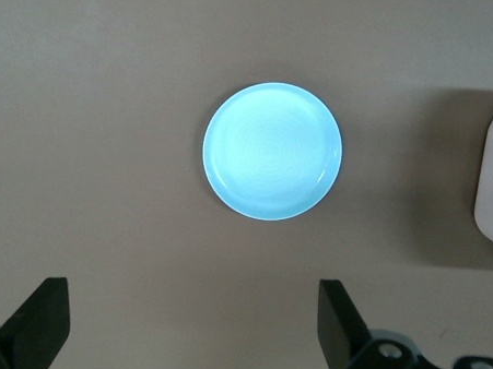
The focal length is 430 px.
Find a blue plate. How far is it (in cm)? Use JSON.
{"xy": [273, 144], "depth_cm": 57.8}
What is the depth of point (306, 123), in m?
0.57
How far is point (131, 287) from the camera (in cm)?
60.4
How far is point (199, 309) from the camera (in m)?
0.61
